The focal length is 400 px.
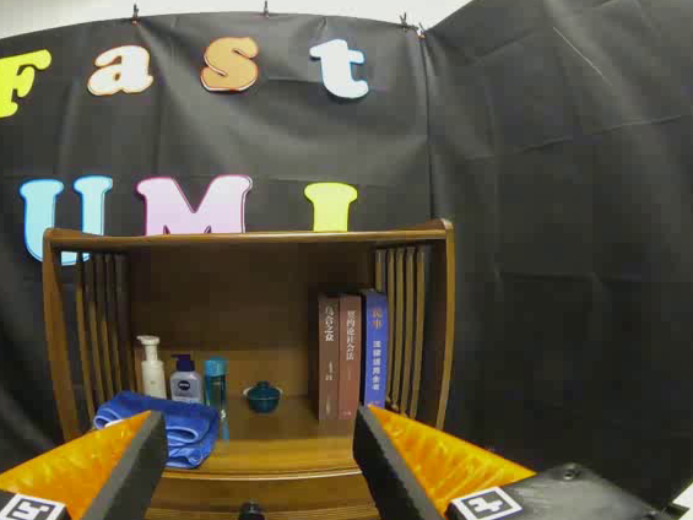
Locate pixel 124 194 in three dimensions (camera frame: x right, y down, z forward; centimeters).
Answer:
(-65.9, -22.9, 106.0)

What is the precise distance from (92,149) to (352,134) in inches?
34.05

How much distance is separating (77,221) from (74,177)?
0.558 ft

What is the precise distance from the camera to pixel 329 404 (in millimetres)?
689

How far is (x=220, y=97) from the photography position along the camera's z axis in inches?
46.91

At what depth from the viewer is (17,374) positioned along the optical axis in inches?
36.18

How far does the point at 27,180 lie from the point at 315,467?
1234 millimetres

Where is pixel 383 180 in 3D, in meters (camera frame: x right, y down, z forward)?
(0.129, -0.297, 1.311)

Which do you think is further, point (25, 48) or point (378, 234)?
point (25, 48)

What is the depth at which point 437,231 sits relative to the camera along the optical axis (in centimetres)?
54.1

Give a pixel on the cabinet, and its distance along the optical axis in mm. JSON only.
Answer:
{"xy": [249, 405], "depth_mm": 758}

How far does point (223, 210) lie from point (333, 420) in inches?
30.18

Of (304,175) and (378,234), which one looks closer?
(378,234)

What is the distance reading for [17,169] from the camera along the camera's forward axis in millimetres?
941

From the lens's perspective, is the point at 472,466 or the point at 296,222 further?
the point at 296,222

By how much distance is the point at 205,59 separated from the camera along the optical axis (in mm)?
1195

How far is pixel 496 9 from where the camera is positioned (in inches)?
42.43

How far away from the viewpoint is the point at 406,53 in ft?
4.71
